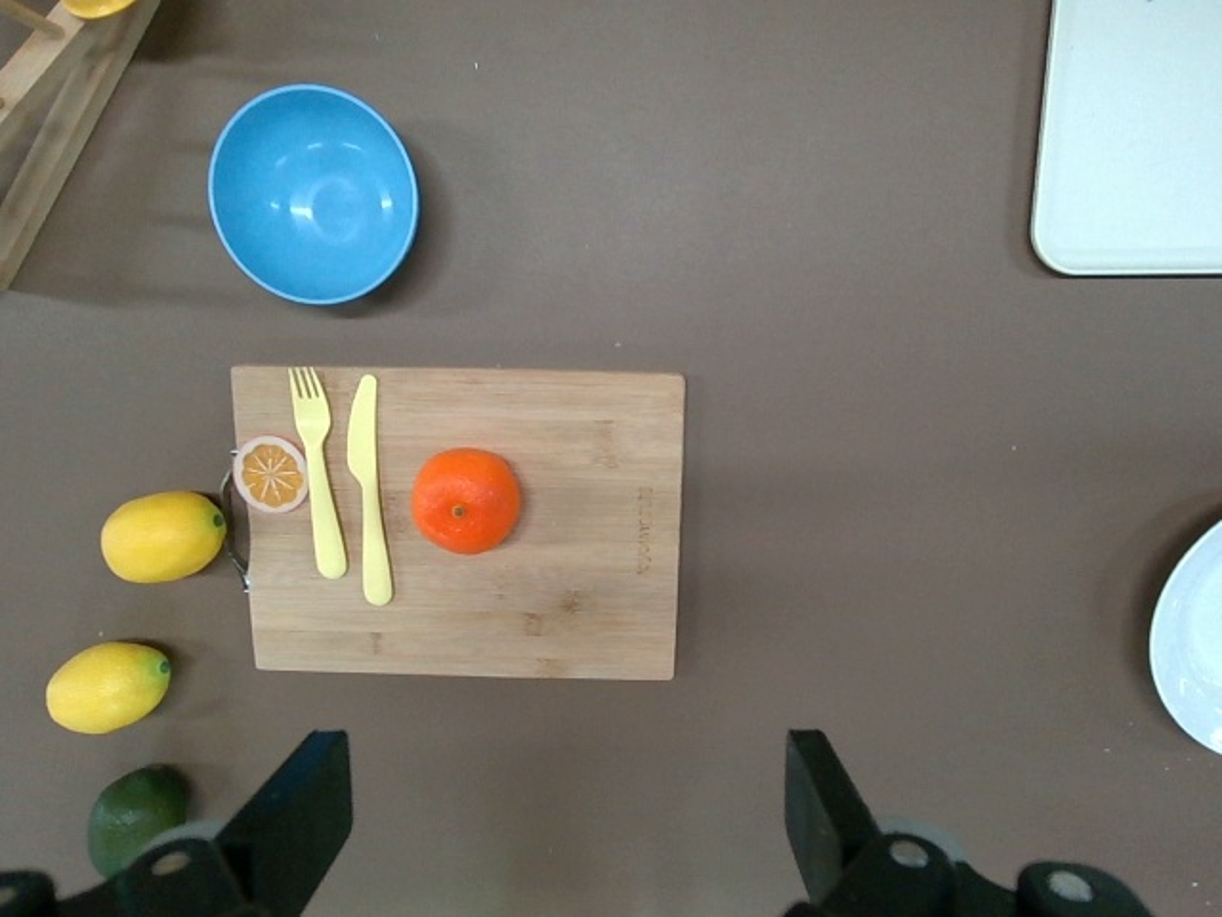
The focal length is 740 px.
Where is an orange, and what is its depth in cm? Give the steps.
Pixel: (468, 501)
Edge pixels: (411, 494), (521, 507)
Apparent span = √((521 - 411)² + (507 - 494)²) = 111 px
Physical span ≈ 7.5 cm
Depth = focal length × physical span / apparent span = 740 × 7.5 / 111 = 50.0 cm
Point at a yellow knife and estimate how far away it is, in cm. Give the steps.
Pixel: (367, 488)
Edge pixels: (359, 381), (376, 604)
Apparent span = √((376 - 359)² + (604 - 381)²) = 224 px
Physical span ≈ 17.0 cm
Depth = focal length × physical span / apparent span = 740 × 17.0 / 224 = 56.2 cm
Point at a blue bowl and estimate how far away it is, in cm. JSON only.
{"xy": [316, 191], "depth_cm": 51.4}
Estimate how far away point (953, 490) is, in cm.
56.2
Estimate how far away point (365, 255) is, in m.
0.515
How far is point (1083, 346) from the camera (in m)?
0.541
